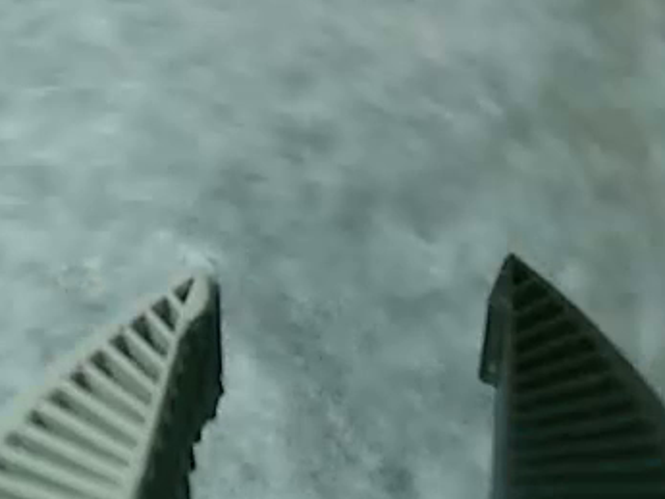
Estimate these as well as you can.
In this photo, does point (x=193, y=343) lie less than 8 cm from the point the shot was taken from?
No
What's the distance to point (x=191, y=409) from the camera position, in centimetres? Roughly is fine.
About 11 cm
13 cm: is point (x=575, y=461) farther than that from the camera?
No
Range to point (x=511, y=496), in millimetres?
About 89 mm
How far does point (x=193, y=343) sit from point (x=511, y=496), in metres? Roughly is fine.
About 0.04 m
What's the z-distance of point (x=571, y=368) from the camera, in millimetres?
About 106 mm
